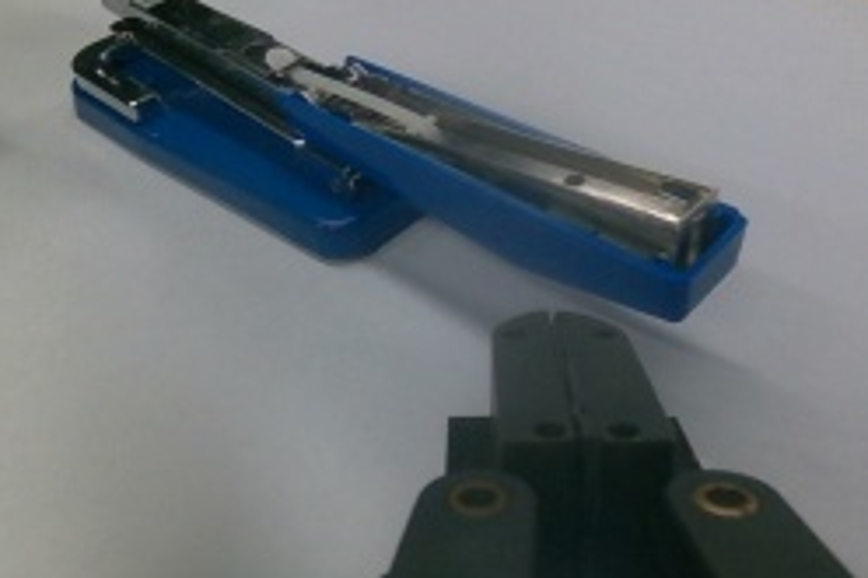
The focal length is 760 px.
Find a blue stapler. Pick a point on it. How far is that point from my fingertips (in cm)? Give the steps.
Where the fingertips would meet: at (545, 372), depth ≈ 11.2 cm
Blue stapler: at (334, 148), depth ≈ 18.1 cm
Forward = object depth - fingertip depth = 18.1 - 11.2 = 6.9 cm
Right of the fingertips ≈ -4.5 cm
Down from the fingertips ≈ -4.9 cm
Distance = sqrt(forward^2 + right^2 + down^2) = sqrt(6.9^2 + (-4.5)^2 + (-4.9)^2) = 9.6 cm
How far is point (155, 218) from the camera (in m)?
0.204
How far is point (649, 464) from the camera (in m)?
0.076
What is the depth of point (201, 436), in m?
0.154
